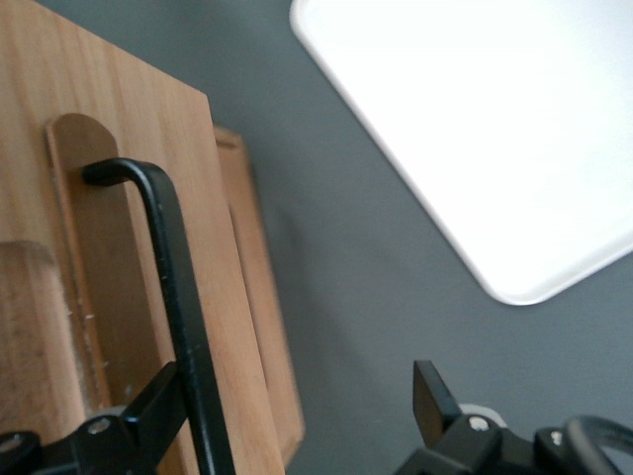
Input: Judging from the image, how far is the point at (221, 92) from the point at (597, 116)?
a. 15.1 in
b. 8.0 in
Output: a
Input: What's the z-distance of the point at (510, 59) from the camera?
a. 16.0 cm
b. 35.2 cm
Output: b
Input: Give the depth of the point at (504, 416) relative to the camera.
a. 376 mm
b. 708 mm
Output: a
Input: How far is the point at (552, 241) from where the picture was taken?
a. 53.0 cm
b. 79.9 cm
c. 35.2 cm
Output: c
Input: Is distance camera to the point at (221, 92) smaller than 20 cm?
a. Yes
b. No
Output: b
